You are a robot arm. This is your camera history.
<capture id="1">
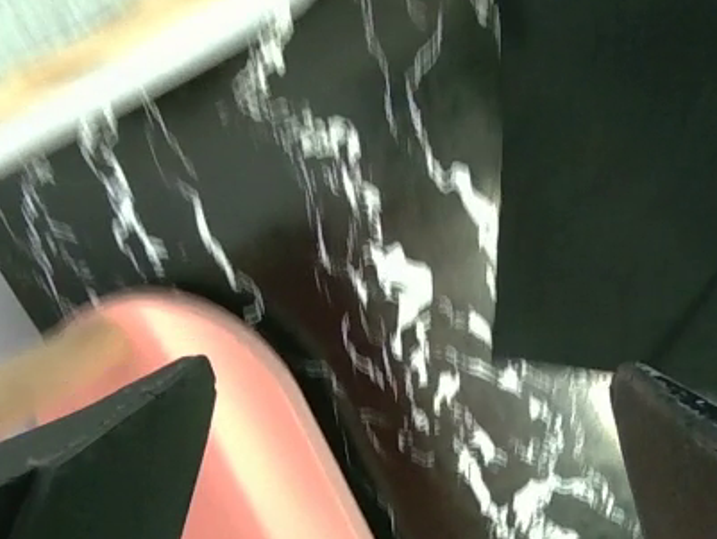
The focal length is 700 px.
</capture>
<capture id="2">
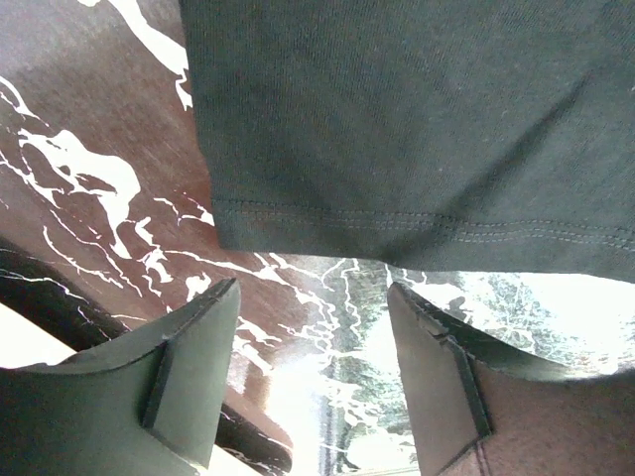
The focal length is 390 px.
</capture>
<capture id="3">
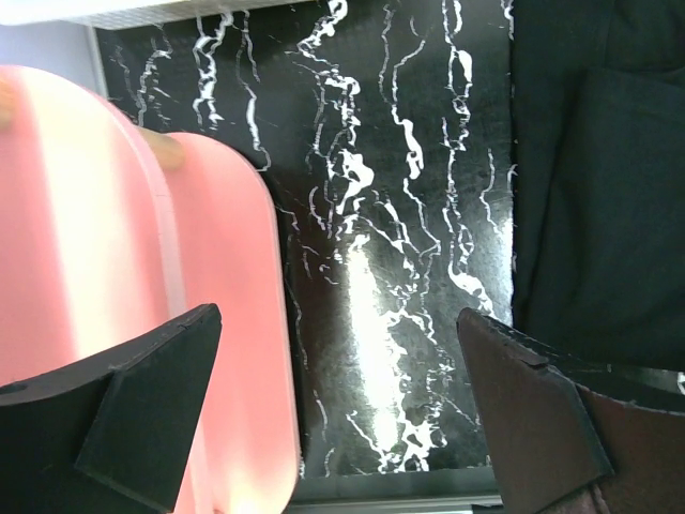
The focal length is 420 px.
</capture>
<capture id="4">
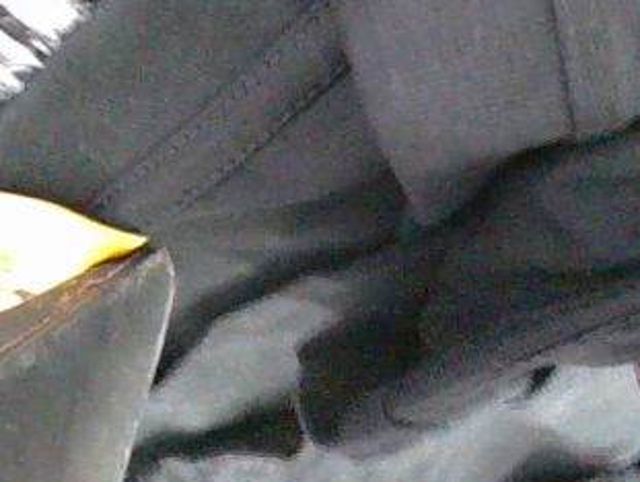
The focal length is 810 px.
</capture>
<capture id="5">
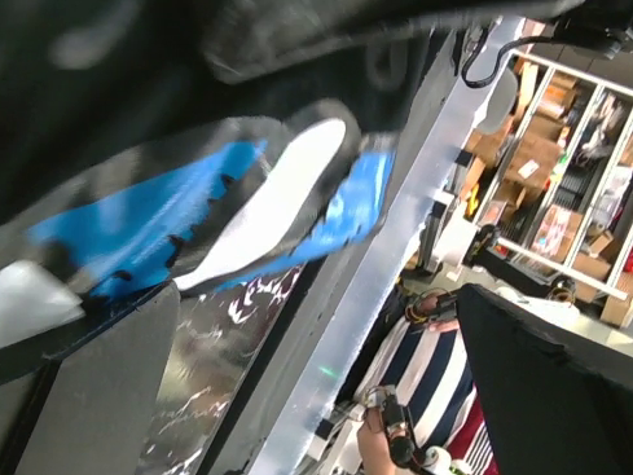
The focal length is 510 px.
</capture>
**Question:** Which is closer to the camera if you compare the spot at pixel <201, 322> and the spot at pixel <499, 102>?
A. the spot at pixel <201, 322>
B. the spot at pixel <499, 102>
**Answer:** A.

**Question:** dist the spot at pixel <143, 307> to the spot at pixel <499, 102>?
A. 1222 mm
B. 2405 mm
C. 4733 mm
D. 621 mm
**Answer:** B.

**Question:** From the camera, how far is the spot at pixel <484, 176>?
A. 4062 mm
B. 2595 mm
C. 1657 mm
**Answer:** A.

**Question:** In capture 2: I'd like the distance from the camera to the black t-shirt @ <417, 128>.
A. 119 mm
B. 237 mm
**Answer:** A.

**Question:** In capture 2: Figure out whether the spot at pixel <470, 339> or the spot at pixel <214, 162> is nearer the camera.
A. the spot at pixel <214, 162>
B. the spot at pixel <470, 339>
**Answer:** B.

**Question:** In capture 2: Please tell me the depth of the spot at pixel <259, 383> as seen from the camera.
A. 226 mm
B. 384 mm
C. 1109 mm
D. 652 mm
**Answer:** A.

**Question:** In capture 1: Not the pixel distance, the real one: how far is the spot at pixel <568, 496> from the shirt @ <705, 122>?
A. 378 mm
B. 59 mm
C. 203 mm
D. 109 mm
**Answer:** C.

